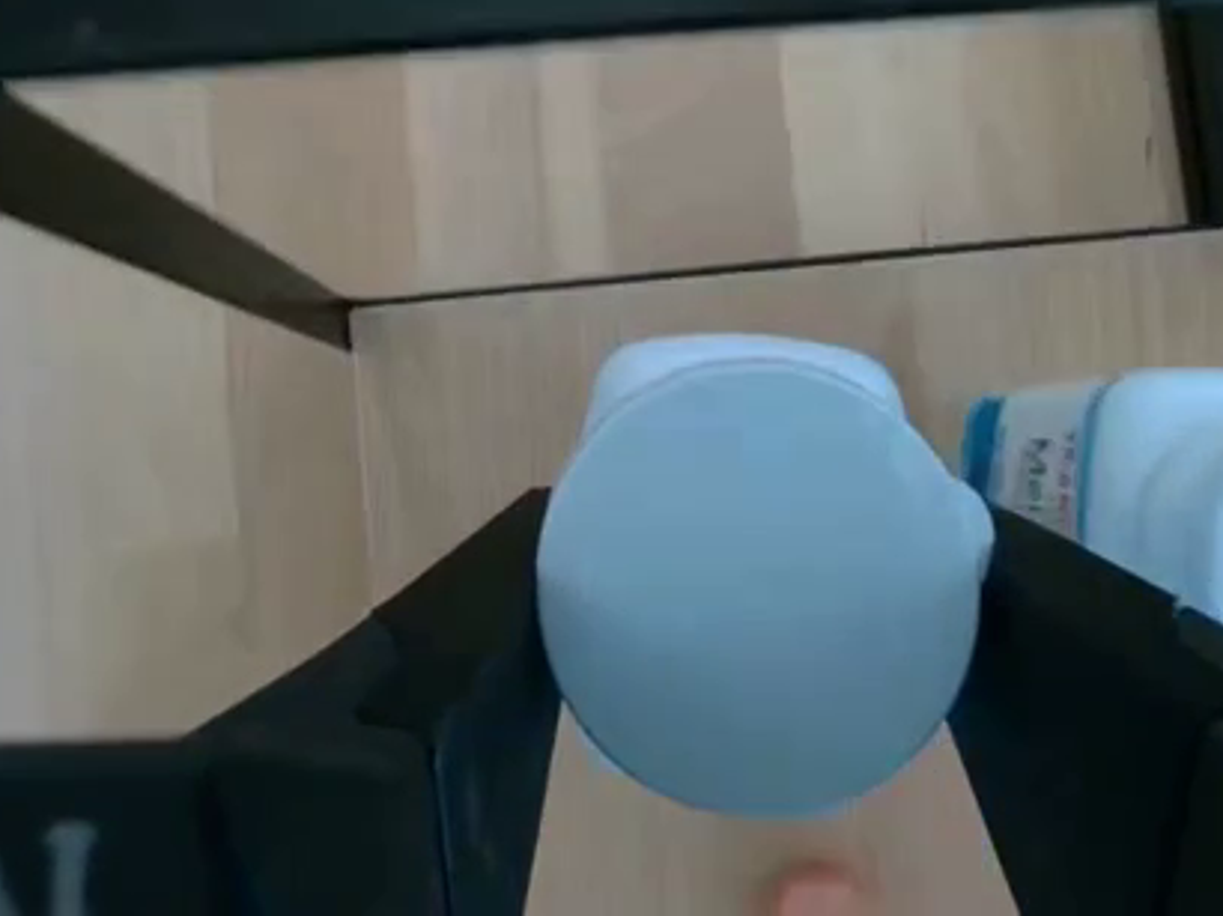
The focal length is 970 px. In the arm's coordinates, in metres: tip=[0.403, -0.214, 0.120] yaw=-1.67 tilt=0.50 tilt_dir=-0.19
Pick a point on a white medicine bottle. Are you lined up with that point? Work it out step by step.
White medicine bottle: at (753, 574)
Going straight down, the gripper lands at: (734, 535)
Gap right in the picture ≈ -0.002 m
Gap up in the picture ≈ -0.002 m
Picture right, in the arm's axes = (cos(yaw), sin(yaw)) = (cos(-1.67), sin(-1.67)) = (-0.099, -0.995)
Picture up, in the arm's axes = (-sin(yaw), cos(yaw)) = (0.995, -0.099)
Move = gap right × picture right + gap up × picture up = -0.002 × (-0.099, -0.995) + (-0.002) × (0.995, -0.099) = (-0.002, 0.002) m
New position = tip + move = (0.403, -0.214) + (-0.002, 0.002) = (0.401, -0.212) m
Distance to move = √((-0.002)² + 0.002²) = 0.003 m
Lined up (within 0.02 m)? 0.003 < 0.02, so yes
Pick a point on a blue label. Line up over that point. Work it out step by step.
Blue label: at (1045, 458)
Going straight down, the gripper lands at: (734, 535)
Gap right in the picture ≈ 0.053 m
Gap up in the picture ≈ 0.011 m
Picture right, in the arm's axes = (cos(yaw), sin(yaw)) = (cos(-1.67), sin(-1.67)) = (-0.099, -0.995)
Picture up, in the arm's axes = (-sin(yaw), cos(yaw)) = (0.995, -0.099)
Move = gap right × picture right + gap up × picture up = 0.053 × (-0.099, -0.995) + 0.011 × (0.995, -0.099) = (0.006, -0.054) m
New position = tip + move = (0.403, -0.214) + (0.006, -0.054) = (0.409, -0.268) m
Distance to move = √(0.006² + (-0.054)²) = 0.054 m
Lined up to begin with (within 0.02 m)? 0.054 ≥ 0.02, so no
